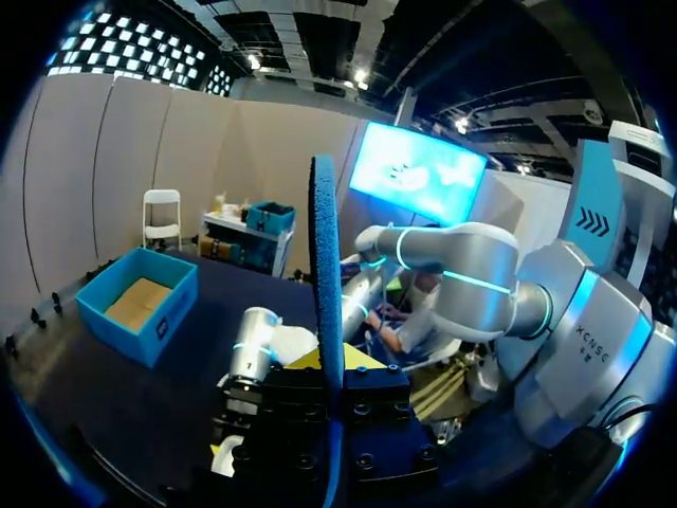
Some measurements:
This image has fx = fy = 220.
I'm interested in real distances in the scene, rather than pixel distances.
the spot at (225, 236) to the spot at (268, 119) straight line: 4.5 feet
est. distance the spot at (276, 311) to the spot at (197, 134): 7.5 feet
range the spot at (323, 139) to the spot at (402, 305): 5.9 feet
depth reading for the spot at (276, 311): 2.7 feet
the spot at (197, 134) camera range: 6.0 feet
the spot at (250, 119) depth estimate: 6.7 feet
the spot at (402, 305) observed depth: 6.6 feet
